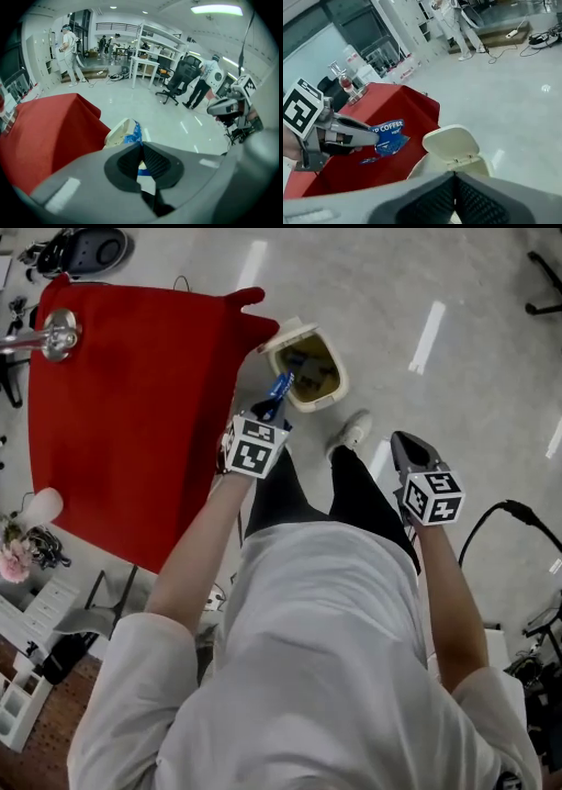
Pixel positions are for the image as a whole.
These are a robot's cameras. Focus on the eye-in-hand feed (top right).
Let me know whether pixel (505, 91) is farther from the camera than 2 metres.
A: Yes B: No
B: No
Guess how far pixel (546, 8) is from the lens.
A: 0.7 metres B: 1.5 metres
B: 1.5 metres
what is distance between pixel (474, 109) and pixel (423, 2)
A: 1.7 metres B: 4.3 metres C: 2.8 metres
C: 2.8 metres
How far is pixel (475, 60) from me, looking through this camera?
A: 2.1 metres B: 3.6 metres C: 6.1 metres D: 1.3 metres
A: 2.1 metres
